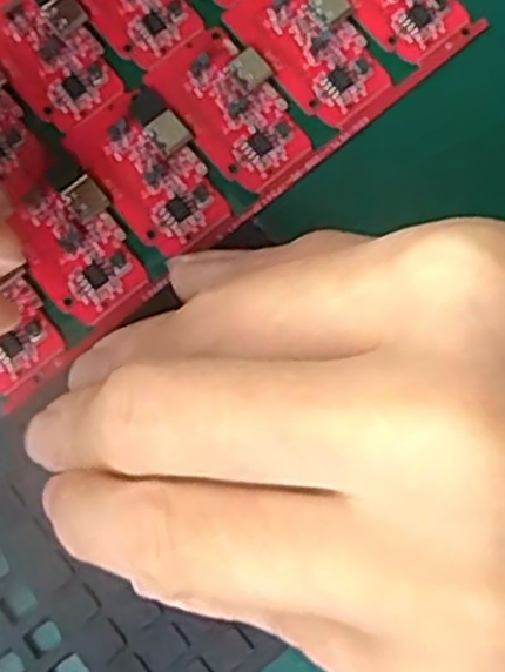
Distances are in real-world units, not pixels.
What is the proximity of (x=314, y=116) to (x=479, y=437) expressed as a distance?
4.14 inches

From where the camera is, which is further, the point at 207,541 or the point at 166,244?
the point at 166,244

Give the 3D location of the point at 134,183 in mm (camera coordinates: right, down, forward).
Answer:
(-25, -32, 189)

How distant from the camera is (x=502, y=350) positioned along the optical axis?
110mm

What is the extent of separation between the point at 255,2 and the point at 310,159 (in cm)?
3.8

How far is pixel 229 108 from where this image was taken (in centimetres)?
19.1

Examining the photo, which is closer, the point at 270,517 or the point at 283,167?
the point at 270,517

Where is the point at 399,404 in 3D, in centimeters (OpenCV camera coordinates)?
(1.8, 0.8, 10.8)

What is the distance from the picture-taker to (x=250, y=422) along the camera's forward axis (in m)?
0.120

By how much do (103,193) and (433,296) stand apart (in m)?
0.095

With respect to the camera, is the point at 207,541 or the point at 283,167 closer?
the point at 207,541

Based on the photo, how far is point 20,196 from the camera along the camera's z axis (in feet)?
0.617

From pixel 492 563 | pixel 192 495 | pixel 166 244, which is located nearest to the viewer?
pixel 492 563

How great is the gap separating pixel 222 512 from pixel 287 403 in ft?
0.063

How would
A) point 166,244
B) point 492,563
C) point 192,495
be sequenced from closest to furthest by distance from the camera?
point 492,563
point 192,495
point 166,244

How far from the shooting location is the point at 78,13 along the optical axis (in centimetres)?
19.3

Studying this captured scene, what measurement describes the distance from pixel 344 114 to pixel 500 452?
10.6 centimetres

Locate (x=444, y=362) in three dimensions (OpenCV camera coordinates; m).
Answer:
(0.023, 0.003, 0.110)

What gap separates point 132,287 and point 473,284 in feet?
0.295

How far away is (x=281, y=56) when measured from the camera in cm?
19.3

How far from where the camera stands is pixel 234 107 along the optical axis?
191 mm

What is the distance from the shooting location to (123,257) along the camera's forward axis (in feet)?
0.613

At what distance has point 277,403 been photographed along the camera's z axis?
0.391ft
